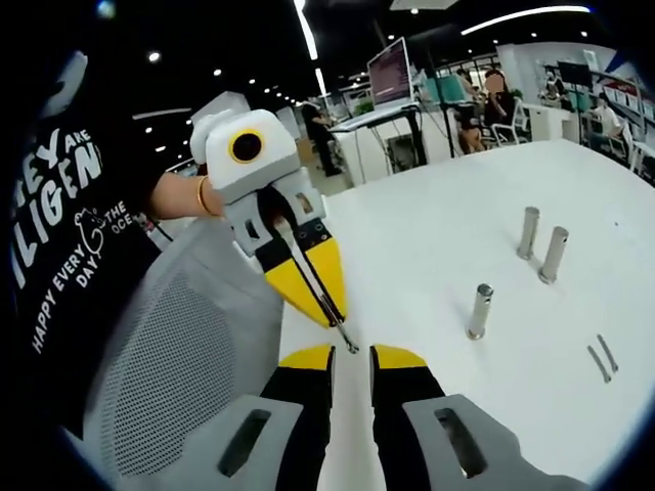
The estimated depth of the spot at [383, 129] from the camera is 1.770 metres.
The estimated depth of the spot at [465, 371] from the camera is 0.140 metres.
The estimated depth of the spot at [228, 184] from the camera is 0.146 metres.
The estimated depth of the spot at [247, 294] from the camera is 0.305 metres.
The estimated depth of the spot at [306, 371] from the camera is 0.080 metres.
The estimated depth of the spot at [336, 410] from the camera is 0.151 metres.
